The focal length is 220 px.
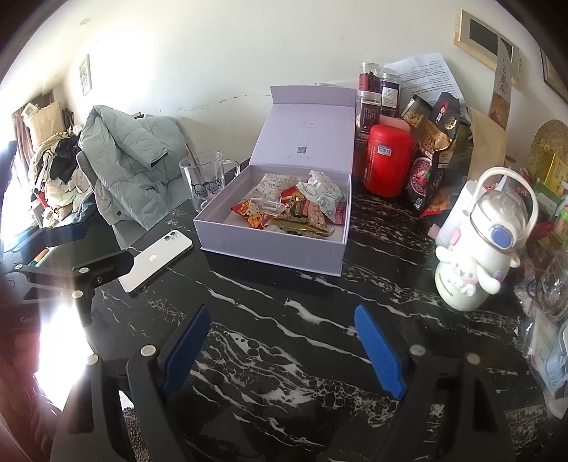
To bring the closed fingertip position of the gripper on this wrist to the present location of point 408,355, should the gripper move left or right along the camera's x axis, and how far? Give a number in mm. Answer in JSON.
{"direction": "right", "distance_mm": 49}

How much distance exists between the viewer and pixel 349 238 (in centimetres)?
35.0

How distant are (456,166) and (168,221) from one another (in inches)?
25.64

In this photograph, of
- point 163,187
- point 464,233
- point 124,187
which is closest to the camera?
point 464,233

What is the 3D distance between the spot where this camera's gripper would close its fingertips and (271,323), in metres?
0.129

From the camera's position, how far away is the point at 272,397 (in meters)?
0.181

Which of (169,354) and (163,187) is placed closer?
(169,354)

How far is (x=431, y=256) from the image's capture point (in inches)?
12.22

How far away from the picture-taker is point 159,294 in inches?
10.92

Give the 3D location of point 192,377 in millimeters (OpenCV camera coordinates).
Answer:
(-99, 144, 194)

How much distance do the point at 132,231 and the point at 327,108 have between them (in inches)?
32.41

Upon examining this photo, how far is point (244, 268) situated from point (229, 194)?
0.534 ft

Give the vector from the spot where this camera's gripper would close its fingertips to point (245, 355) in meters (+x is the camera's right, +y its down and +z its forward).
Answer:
(-0.041, 0.084, 0.087)

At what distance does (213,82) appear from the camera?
2.139ft

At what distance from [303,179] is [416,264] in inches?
11.06

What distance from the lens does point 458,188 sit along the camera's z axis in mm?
367

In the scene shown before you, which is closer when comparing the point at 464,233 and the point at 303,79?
the point at 464,233

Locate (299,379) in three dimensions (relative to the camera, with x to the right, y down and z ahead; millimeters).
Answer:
(18, 137, 195)

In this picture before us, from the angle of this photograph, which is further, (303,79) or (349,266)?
(303,79)

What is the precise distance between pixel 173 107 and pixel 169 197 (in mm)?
453

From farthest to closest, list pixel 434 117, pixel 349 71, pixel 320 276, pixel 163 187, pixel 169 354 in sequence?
pixel 163 187, pixel 349 71, pixel 434 117, pixel 320 276, pixel 169 354

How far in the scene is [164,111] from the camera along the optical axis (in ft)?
2.716

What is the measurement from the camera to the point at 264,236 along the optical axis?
0.283 m

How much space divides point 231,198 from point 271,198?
0.265 feet

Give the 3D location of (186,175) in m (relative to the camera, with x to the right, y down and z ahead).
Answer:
(-0.175, -0.129, 0.356)

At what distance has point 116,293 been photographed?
0.275 m

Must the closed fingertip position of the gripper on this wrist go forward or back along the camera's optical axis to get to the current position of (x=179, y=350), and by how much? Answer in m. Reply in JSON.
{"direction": "back", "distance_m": 0.057}
